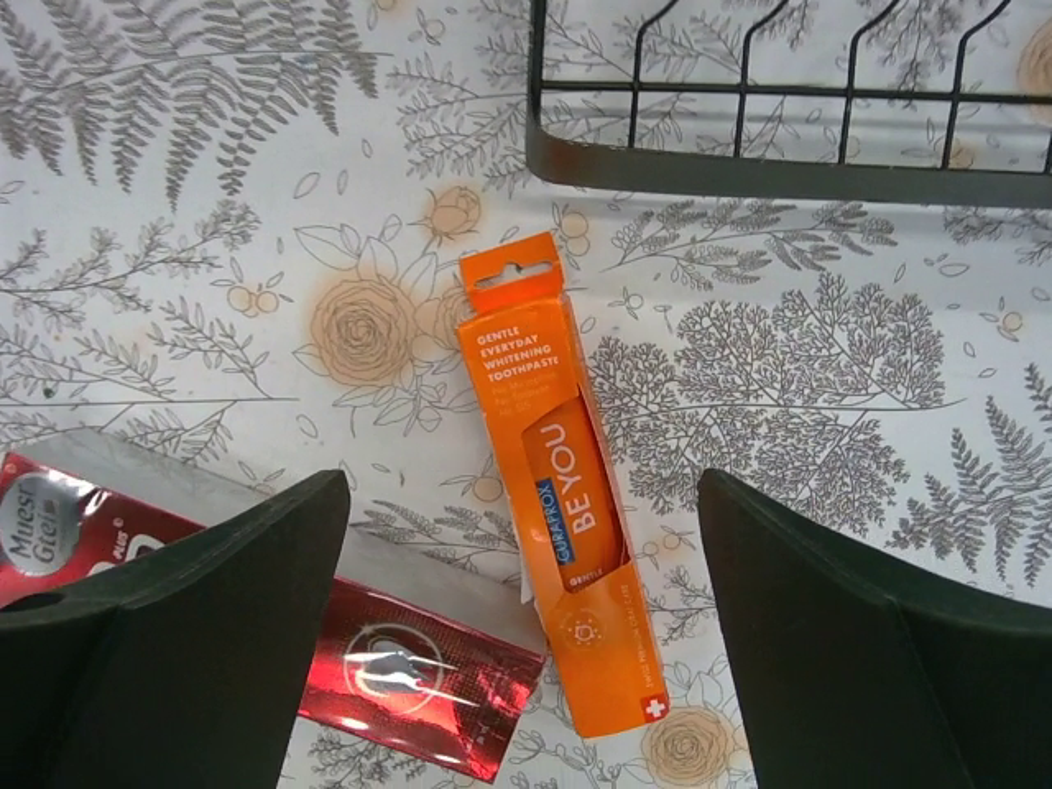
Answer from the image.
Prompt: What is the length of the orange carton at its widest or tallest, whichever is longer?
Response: 183 mm.

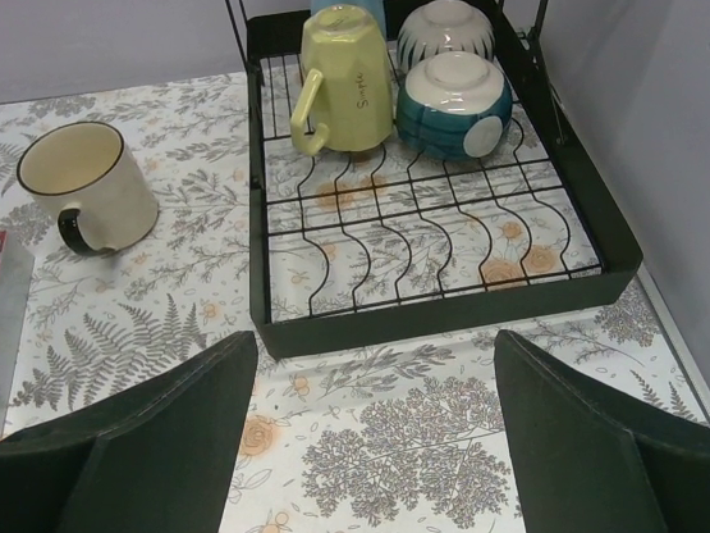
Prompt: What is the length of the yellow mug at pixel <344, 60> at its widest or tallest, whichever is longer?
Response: 125 mm.

